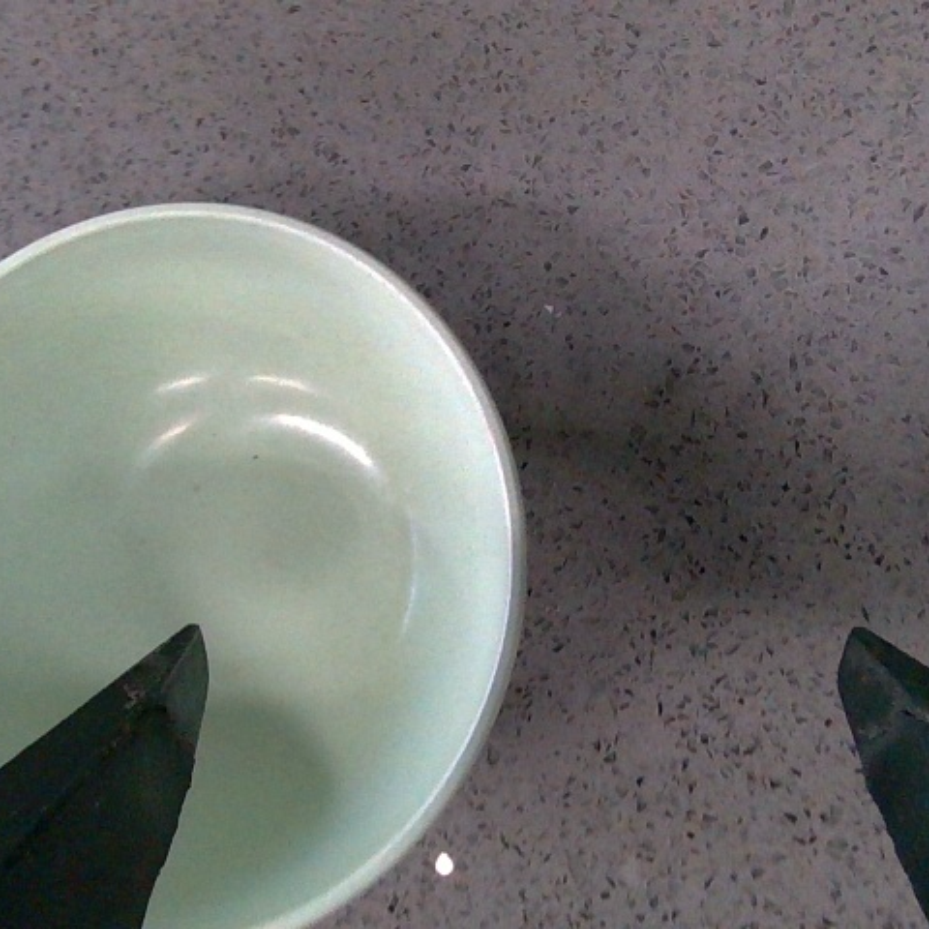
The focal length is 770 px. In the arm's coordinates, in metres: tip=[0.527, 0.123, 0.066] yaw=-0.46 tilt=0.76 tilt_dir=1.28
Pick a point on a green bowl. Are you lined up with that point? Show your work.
Green bowl: at (169, 540)
Spot straight below the gripper: (512, 646)
Gap right in the image ≈ -0.087 m
Gap up in the image ≈ 0.024 m
Image right, in the arm's axes = (cos(yaw), sin(yaw)) = (cos(-0.46), sin(-0.46)) = (0.896, -0.444)
Image up, in the arm's axes = (-sin(yaw), cos(yaw)) = (0.444, 0.896)
Move = gap right × image right + gap up × image up = -0.087 × (0.896, -0.444) + 0.024 × (0.444, 0.896) = (-0.067, 0.060) m
Goal = tip + move = (0.527, 0.123) + (-0.067, 0.060) = (0.460, 0.183) m
Length of the move = √((-0.067)² + 0.060²) = 0.090 m
Lined up (within 0.02 m)? 0.090 ≥ 0.02, so no
